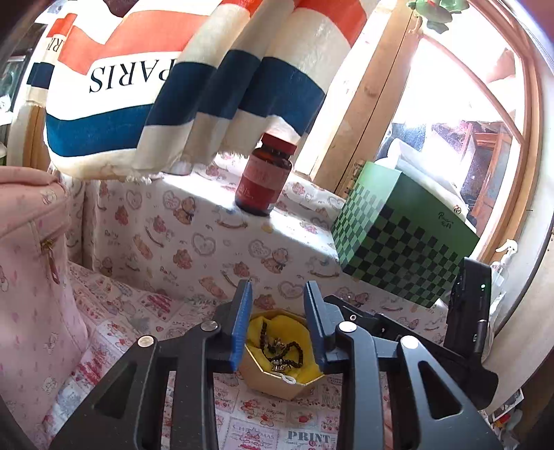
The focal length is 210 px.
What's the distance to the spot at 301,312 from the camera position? 29.4 centimetres
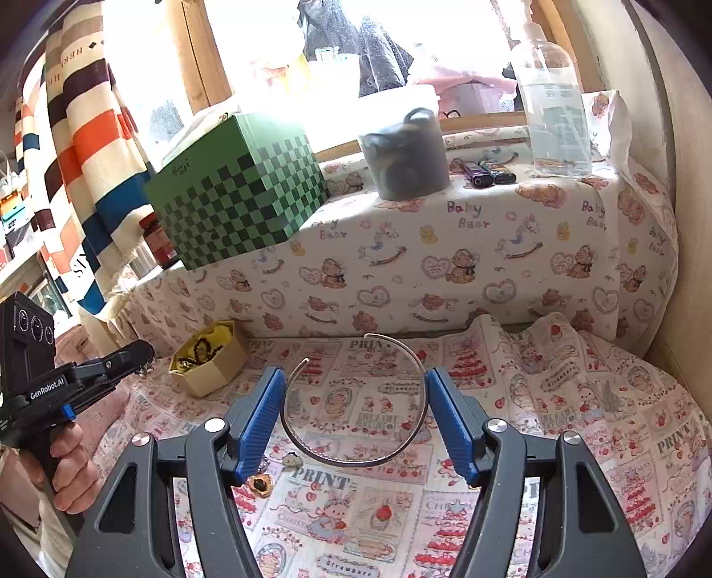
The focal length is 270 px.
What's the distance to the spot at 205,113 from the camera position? 21.7 centimetres
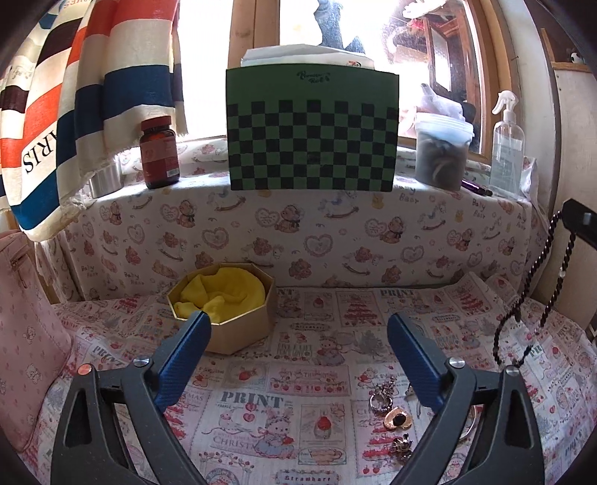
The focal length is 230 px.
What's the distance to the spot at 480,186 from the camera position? 28.0 centimetres
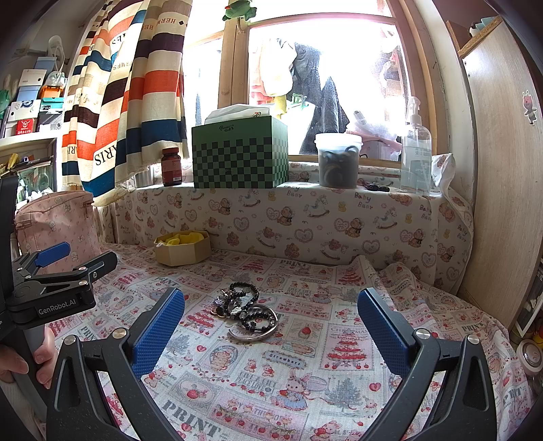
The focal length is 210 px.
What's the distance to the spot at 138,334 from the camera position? 6.3 centimetres
